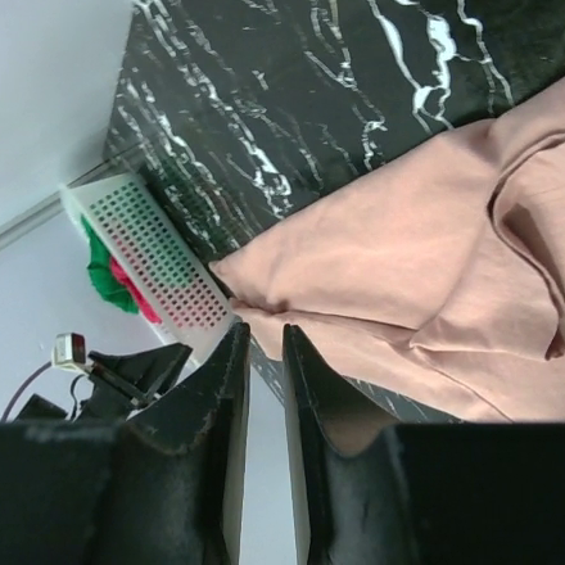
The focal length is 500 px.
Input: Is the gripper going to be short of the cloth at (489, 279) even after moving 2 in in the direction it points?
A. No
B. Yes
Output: B
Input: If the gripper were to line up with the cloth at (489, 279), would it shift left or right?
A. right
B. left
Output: A
